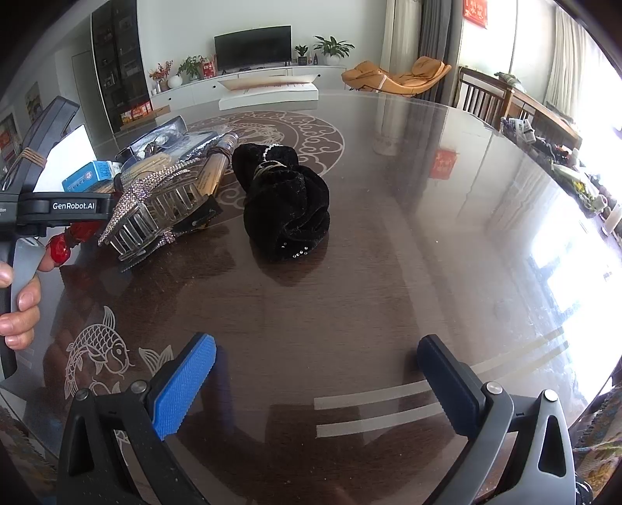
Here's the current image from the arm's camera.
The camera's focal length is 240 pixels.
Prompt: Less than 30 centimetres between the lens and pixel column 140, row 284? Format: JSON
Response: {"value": true}

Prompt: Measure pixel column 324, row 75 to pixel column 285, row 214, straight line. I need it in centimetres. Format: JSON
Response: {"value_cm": 289.7}

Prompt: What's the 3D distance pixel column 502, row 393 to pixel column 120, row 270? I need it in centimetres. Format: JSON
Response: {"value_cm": 24.0}

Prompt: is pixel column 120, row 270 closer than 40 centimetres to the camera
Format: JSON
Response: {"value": true}

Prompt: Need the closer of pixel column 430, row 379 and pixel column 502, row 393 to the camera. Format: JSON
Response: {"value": "pixel column 502, row 393"}

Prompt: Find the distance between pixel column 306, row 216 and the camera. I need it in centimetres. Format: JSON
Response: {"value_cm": 13.6}

